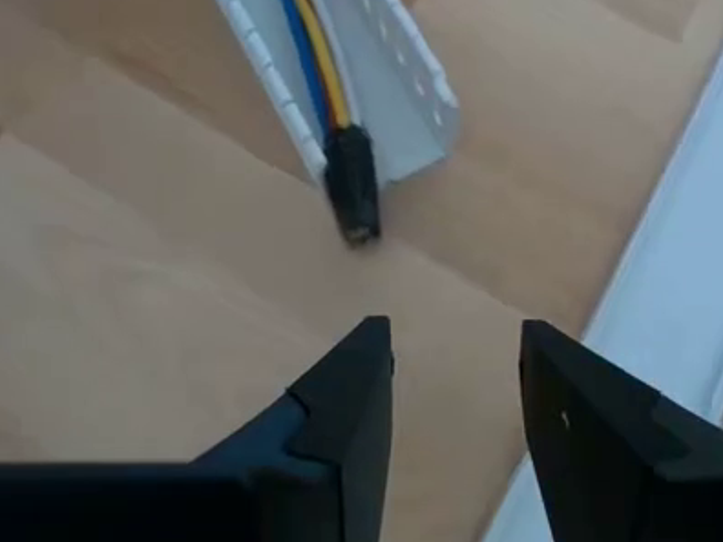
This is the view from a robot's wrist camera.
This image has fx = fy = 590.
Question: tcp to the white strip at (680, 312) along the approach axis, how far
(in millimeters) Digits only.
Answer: 92

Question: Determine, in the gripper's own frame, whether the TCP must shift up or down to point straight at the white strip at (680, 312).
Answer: down

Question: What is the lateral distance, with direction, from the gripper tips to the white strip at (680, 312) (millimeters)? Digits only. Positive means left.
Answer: -91

